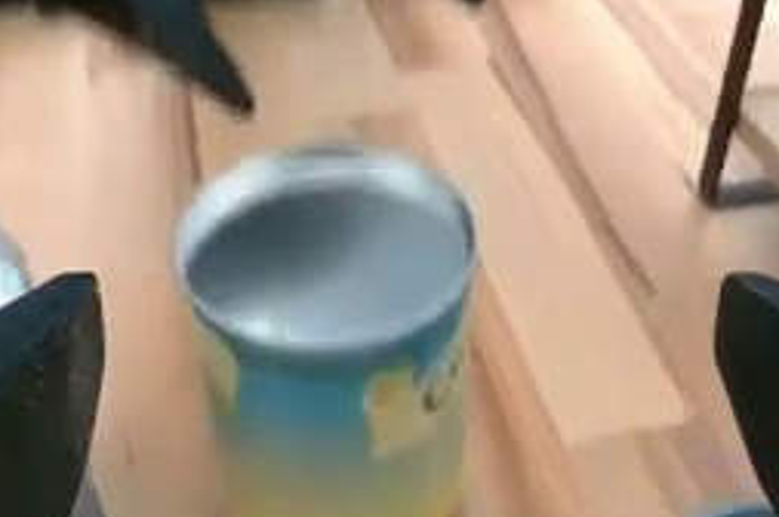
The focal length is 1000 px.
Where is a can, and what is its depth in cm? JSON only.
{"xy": [327, 235], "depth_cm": 22.4}
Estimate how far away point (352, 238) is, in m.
0.223
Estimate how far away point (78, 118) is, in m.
0.430
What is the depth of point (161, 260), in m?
0.358
